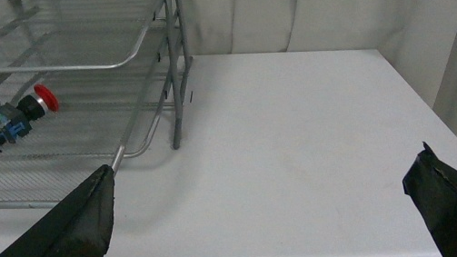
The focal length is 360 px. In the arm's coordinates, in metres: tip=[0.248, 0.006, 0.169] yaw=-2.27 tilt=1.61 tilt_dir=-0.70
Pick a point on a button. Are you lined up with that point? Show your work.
Button: at (16, 114)
Spot straight below the gripper: below the image
Error right in the image ~ -0.226 m
Error up in the image ~ 0.244 m
Image right, in the arm's axes = (cos(yaw), sin(yaw)) = (cos(-2.27), sin(-2.27)) = (-0.644, -0.765)
Image up, in the arm's axes = (-sin(yaw), cos(yaw)) = (0.765, -0.644)
Move = error right * image right + error up * image up = -0.226 * (-0.644, -0.765) + 0.244 * (0.765, -0.644) = (0.332, 0.016) m
Target = tip + move = (0.248, 0.006) + (0.332, 0.016) = (0.580, 0.022) m
Distance to move = sqrt(0.332**2 + 0.016**2) = 0.332 m
Lined up (within 0.02 m)? 0.332 >= 0.02, so no
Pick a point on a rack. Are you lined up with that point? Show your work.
Rack: at (173, 58)
Spot straight below the gripper: below the image
Error right in the image ~ -0.075 m
Error up in the image ~ 0.388 m
Image right, in the arm's axes = (cos(yaw), sin(yaw)) = (cos(-2.27), sin(-2.27)) = (-0.644, -0.765)
Image up, in the arm's axes = (-sin(yaw), cos(yaw)) = (0.765, -0.644)
Move = error right * image right + error up * image up = -0.075 * (-0.644, -0.765) + 0.388 * (0.765, -0.644) = (0.345, -0.192) m
Target = tip + move = (0.248, 0.006) + (0.345, -0.192) = (0.593, -0.186) m
Distance to move = sqrt(0.345**2 + (-0.192)**2) = 0.395 m
Lined up (within 0.02 m)? 0.395 >= 0.02, so no
